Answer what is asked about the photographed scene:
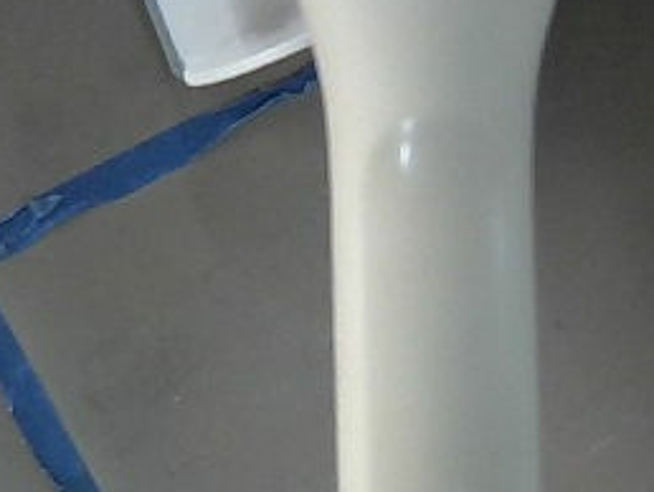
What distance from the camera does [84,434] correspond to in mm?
298

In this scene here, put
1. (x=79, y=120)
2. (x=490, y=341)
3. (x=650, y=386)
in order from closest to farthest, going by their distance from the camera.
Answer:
1. (x=490, y=341)
2. (x=79, y=120)
3. (x=650, y=386)

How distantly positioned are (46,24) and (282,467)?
0.13m

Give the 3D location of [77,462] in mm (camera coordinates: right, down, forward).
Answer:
(-64, 55, 298)

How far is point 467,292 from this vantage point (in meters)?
0.13

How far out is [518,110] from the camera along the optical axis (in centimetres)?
14.0

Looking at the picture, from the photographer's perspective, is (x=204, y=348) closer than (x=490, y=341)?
No

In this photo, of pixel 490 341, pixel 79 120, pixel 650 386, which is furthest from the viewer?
pixel 650 386

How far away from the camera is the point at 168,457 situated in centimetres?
30.0

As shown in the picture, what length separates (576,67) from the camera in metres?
0.31

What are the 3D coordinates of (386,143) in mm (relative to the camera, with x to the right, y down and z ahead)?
(7, -12, 136)

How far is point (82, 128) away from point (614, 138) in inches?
5.39

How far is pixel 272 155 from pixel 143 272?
0.144 feet

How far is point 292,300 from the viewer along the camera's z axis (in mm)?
302

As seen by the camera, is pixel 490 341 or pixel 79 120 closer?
pixel 490 341

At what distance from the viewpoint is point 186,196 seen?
11.72 inches

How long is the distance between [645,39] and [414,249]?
19.8cm

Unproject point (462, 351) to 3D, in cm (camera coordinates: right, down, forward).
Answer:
(1.5, 1.2, 13.3)

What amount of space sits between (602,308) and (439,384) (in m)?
0.19

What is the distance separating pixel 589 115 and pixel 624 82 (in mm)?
13

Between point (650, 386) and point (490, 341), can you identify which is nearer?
point (490, 341)

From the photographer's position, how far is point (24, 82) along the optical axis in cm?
29.2

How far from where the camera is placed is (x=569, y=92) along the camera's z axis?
308 millimetres
